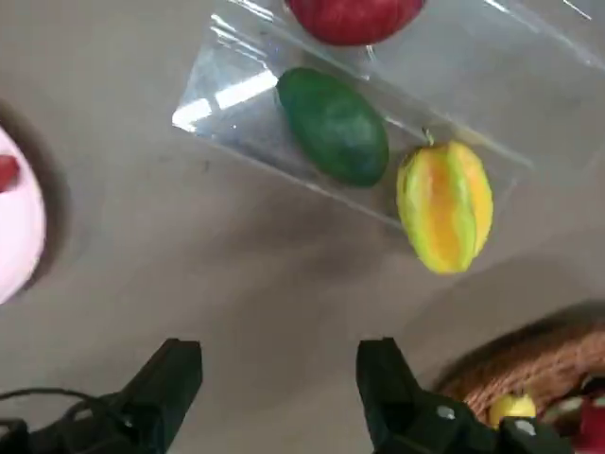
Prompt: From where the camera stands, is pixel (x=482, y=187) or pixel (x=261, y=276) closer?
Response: pixel (x=482, y=187)

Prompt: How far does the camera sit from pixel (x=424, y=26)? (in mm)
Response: 303 mm

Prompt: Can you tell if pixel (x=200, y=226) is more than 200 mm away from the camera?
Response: yes

